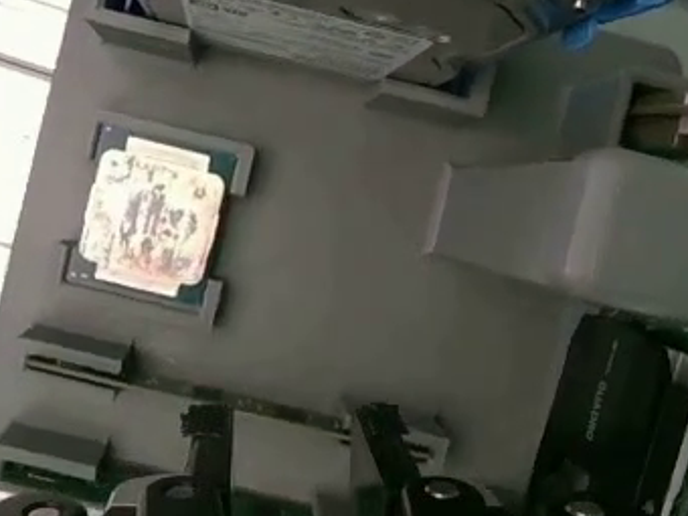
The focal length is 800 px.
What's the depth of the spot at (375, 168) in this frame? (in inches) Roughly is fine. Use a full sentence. Measured from the camera, the spot at (375, 168) is 11 inches away.
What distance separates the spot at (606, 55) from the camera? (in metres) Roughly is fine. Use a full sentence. The distance from the camera to the spot at (606, 55) is 0.29 metres.
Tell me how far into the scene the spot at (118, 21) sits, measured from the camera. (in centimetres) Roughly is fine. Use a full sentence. Seen from the camera, the spot at (118, 21) lies at a depth of 23 centimetres.
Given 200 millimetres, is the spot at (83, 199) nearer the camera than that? no
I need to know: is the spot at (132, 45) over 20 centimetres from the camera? yes
